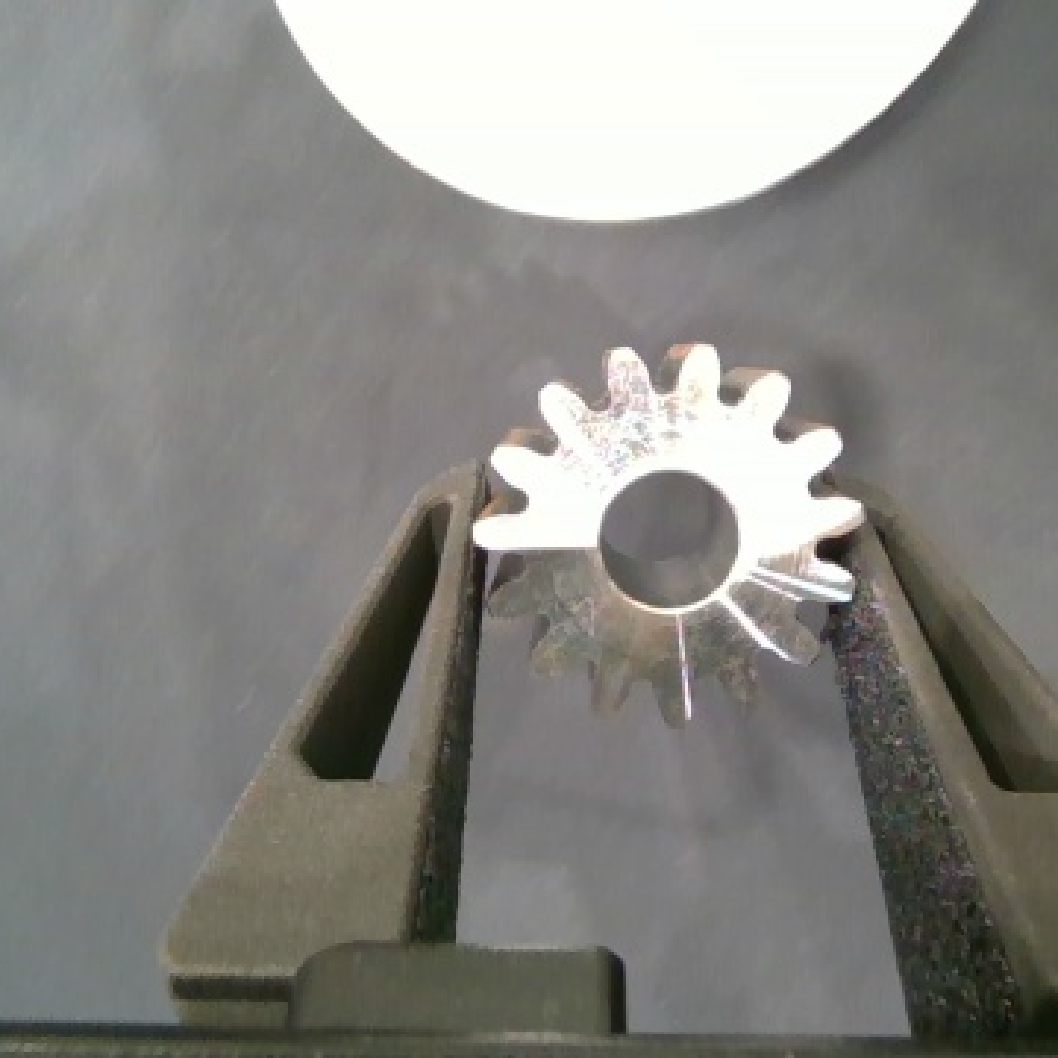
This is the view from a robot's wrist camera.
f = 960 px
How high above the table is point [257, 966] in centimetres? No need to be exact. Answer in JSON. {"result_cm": 13}
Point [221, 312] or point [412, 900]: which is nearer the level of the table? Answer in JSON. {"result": "point [221, 312]"}
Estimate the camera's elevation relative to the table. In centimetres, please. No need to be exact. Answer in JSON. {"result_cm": 19}
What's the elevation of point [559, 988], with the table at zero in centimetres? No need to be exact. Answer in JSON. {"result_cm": 13}
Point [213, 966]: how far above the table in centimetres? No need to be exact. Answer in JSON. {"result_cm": 13}
